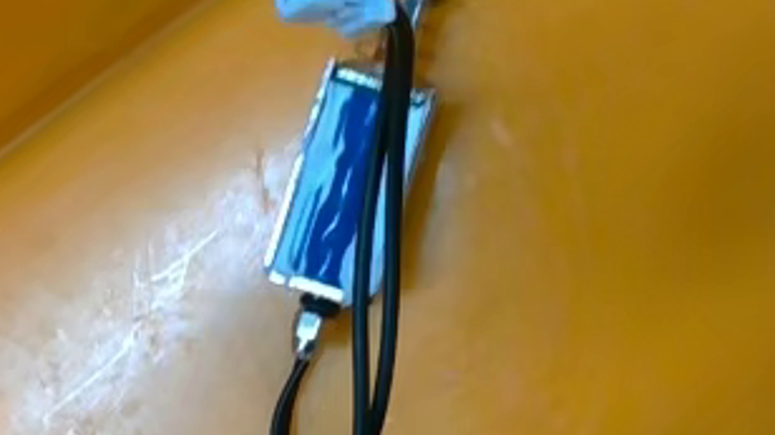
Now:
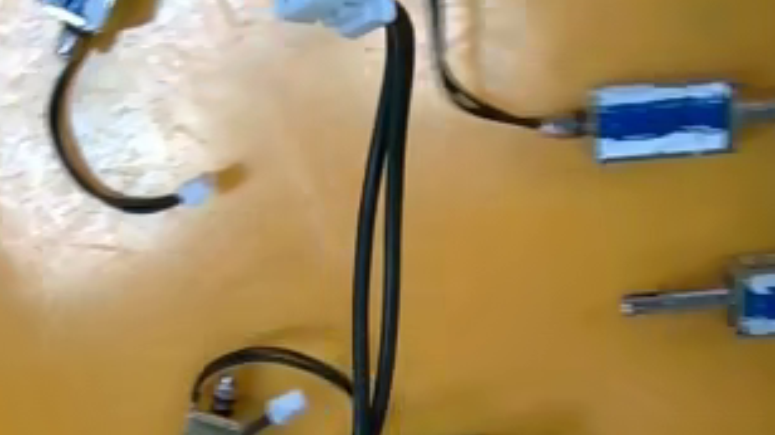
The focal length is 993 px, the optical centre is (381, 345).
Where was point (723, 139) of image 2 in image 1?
out of view
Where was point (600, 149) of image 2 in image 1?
out of view
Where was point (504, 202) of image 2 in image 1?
out of view
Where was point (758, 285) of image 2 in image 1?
out of view
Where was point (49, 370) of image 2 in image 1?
out of view
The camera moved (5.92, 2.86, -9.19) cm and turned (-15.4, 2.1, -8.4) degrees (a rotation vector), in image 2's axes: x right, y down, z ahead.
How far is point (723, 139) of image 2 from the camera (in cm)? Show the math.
Match in image 1: out of view, so can't triangulate
Depth by eye ≈ 20.4 cm
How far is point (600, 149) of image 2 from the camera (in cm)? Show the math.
Match in image 1: out of view, so can't triangulate
Depth by eye ≈ 20.8 cm
